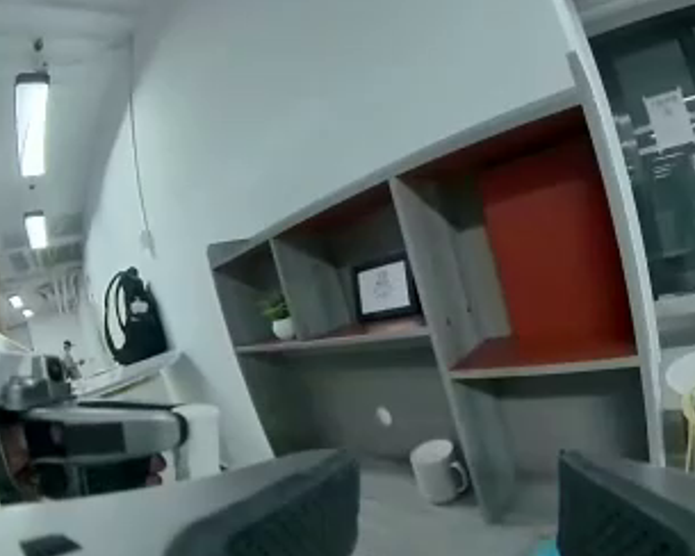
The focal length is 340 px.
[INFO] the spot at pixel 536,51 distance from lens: 40cm
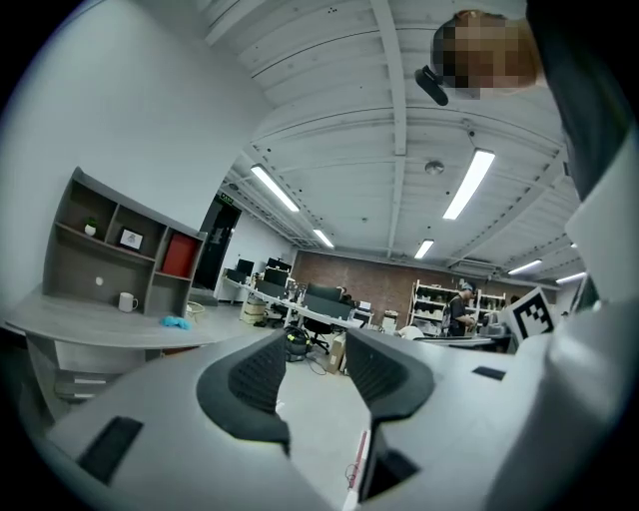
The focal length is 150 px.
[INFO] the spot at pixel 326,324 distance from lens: 264cm
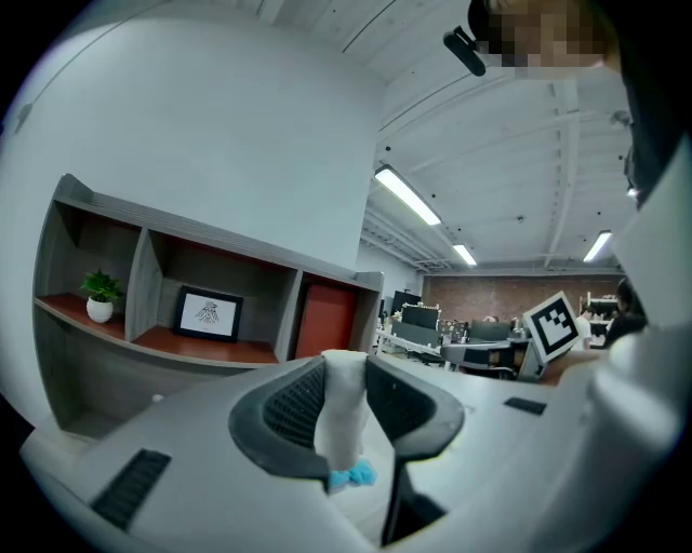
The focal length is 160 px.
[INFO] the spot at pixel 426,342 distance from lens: 209cm
